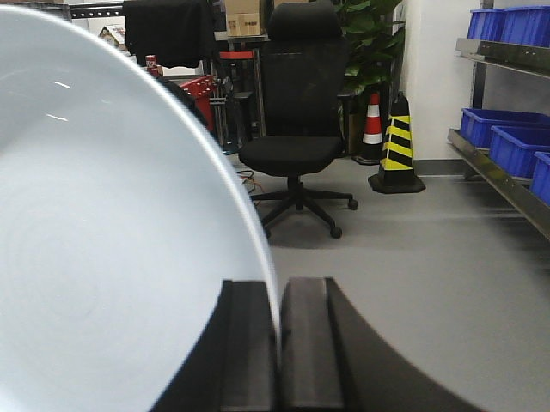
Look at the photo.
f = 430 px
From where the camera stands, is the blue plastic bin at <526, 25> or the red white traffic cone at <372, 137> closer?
The blue plastic bin

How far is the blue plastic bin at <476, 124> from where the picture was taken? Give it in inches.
~96.4 inches

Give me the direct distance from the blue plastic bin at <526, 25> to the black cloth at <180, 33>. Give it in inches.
~69.7 inches

